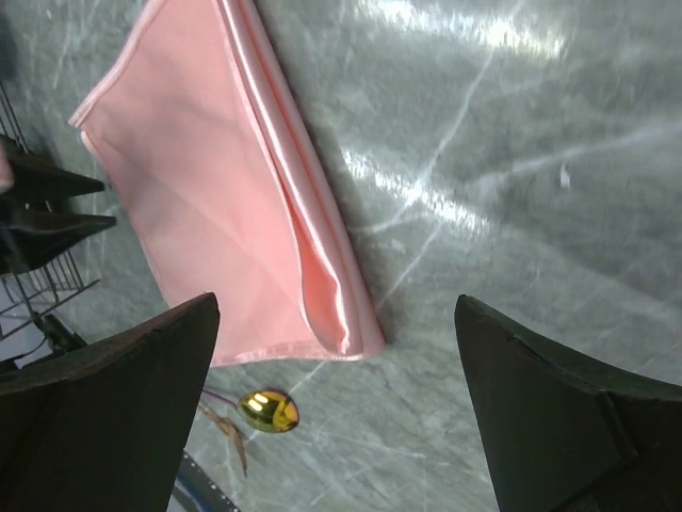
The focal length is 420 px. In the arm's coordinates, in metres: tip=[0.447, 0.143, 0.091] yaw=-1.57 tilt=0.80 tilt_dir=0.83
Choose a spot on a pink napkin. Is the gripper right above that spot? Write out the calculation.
Pink napkin: pixel (193, 127)
Where the gripper would land: (432, 247)
Offset right in the picture: about -0.183 m
Offset up in the picture: about 0.048 m
Picture right, in the arm's axes = (cos(yaw), sin(yaw)) = (cos(-1.57), sin(-1.57)) = (0.001, -1.000)
Picture up, in the arm's axes = (-sin(yaw), cos(yaw)) = (1.000, 0.001)
Move = offset right * picture right + offset up * picture up = -0.183 * (0.001, -1.000) + 0.048 * (1.000, 0.001) = (0.048, 0.183) m
Target = tip + move = (0.447, 0.143) + (0.048, 0.183) = (0.495, 0.326) m
Distance to move = sqrt(0.048^2 + 0.183^2) = 0.189 m
Lined up (within 0.02 m)? 0.189 >= 0.02, so no
